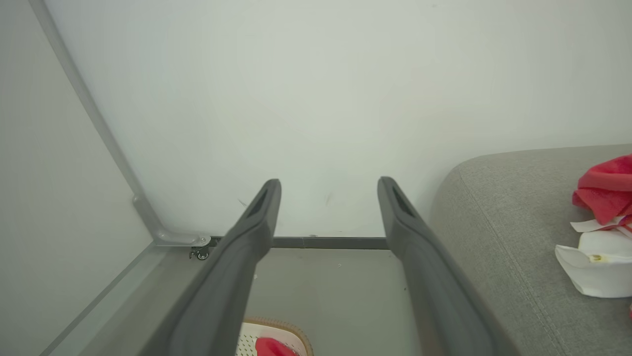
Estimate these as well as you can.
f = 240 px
**Is the surface at (98,212) more in the foreground than the seat at pixel (493,217)? Return a boolean.**
False

**distance from camera to the surface at (499,88)? Tell me briefly.**
Close to 18.0in.

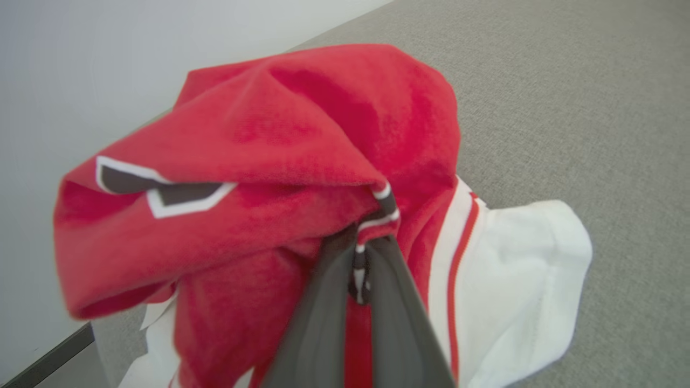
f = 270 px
**Is the surface at (611,34) more in the foreground than the seat at pixel (566,108)? Return a boolean.**
False

**distance from camera to the surface at (131,63)? Tell me briefly.**
Close to 12.1in.

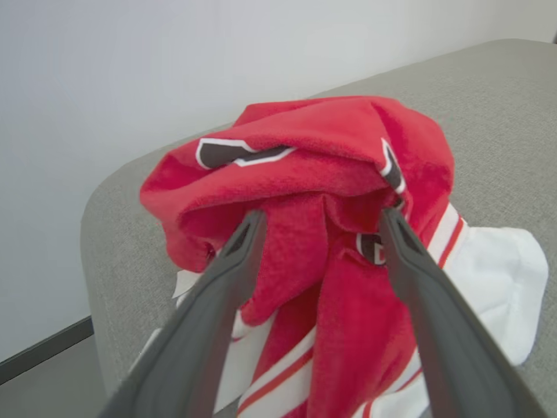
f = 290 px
**Is the surface at (225,278) more in the foreground than the surface at (393,26)? Return a boolean.**
True

**distance from camera to the surface at (74,49)? Tell me briefly.**
Close to 13.0in.

